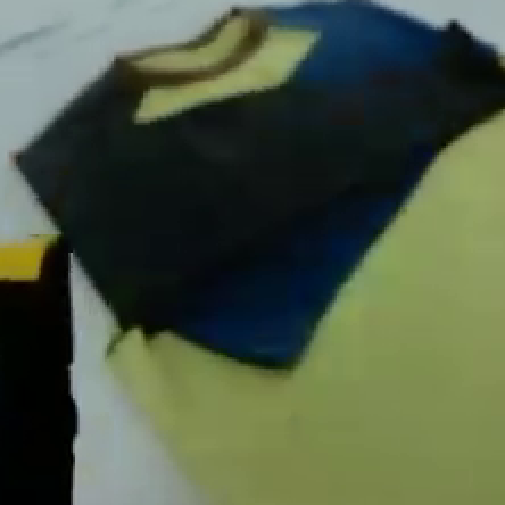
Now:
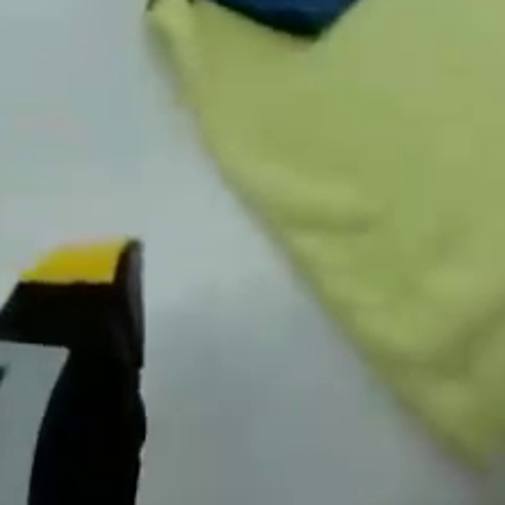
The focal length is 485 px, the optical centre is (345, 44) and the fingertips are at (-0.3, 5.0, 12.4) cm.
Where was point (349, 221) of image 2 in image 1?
out of view
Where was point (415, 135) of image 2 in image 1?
[416, 457]
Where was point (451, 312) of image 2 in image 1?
out of view
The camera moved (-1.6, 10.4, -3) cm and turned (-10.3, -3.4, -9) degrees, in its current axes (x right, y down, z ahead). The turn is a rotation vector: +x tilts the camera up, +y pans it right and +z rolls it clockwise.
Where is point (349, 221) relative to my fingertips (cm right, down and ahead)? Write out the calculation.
Match in image 1: out of view, so can't triangulate
Estimated depth ~ 16.3 cm
Right of the camera ~ 0.1 cm
Down from the camera ~ 6.3 cm
From the fingertips = (right, down, depth) - fingertips = (0.1, 6.3, 16.3) - (-0.3, 5.0, 12.4) = (0.4, 1.3, 3.9) cm
Between the fingers? no
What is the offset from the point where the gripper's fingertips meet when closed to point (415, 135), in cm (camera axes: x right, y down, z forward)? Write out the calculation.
Match in image 1: (416, 457)
Lens distortion: too large to triangulate
Estimated depth ~ 19.5 cm
Right of the camera = (x - centre x) * depth / focal length = (415 - 345) * 19.5 / 485 = 2.8 cm
Down from the camera = (y - centre y) * depth / focal length = (135 - 44) * 19.5 / 485 = 3.7 cm
From the fingertips = (right, down, depth) - fingertips = (2.8, 3.7, 19.5) - (-0.3, 5.0, 12.4) = (3.1, -1.3, 7.1) cm
Between the fingers? no
